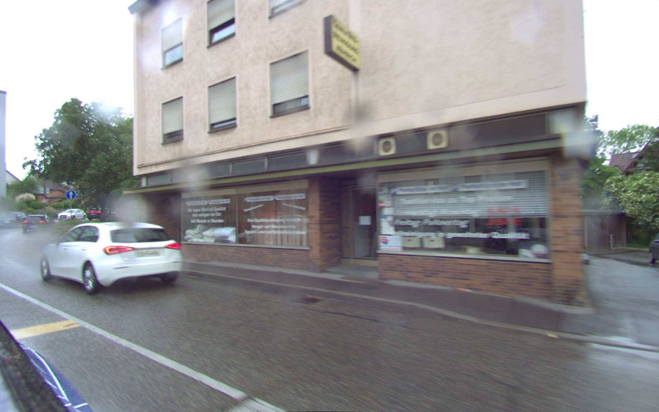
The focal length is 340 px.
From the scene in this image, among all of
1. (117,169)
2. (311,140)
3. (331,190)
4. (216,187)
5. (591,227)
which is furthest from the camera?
(117,169)

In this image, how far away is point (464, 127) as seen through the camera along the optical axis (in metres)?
7.00

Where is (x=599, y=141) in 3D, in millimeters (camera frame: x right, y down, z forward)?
(4276, -958, 5318)

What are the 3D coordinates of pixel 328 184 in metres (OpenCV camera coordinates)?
(0.10, -0.50, 8.70)

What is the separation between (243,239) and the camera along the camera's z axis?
10375 mm

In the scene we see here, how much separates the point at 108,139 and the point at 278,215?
1095 inches

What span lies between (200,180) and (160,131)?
3.73 meters

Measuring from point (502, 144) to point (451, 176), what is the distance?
120 centimetres

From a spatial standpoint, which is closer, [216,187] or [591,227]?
[591,227]

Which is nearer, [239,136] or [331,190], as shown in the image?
[331,190]

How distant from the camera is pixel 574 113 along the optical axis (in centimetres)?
548

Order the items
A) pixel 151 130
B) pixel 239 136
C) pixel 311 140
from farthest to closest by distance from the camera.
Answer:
1. pixel 151 130
2. pixel 239 136
3. pixel 311 140

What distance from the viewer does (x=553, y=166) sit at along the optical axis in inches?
227

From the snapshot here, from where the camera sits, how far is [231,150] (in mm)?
9938

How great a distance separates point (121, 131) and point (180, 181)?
90.3 feet

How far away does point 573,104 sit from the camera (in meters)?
5.46

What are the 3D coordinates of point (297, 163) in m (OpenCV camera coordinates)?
(-0.68, -1.03, 8.77)

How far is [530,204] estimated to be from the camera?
6.05m

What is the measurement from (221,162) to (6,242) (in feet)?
66.5

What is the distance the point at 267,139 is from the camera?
9397 millimetres

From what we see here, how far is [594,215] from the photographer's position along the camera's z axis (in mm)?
5259

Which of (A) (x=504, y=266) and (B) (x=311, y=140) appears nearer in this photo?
(A) (x=504, y=266)

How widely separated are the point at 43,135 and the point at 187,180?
28.6 metres
